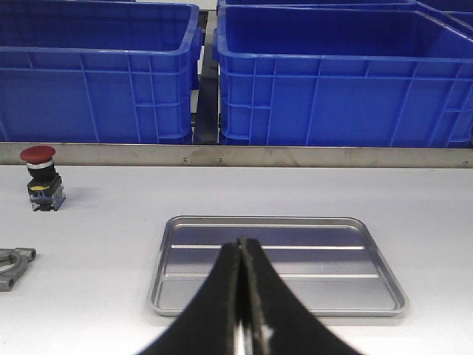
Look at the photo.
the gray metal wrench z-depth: 37 cm
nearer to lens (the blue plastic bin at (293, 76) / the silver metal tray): the silver metal tray
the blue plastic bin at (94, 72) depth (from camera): 51 cm
